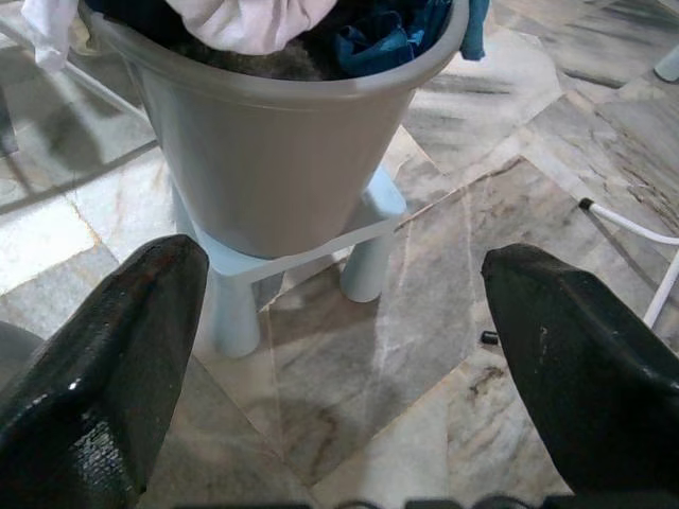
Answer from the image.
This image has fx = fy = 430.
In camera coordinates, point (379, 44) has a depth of 34.6 centimeters.
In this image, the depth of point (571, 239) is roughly 106.0 centimeters.
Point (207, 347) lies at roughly 80.6 centimeters from the camera.
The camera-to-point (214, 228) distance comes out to 56.0 centimeters.
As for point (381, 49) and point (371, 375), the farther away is point (371, 375).
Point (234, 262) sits 59.5 centimeters from the camera.
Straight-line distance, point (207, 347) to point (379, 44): 63.4 centimeters.
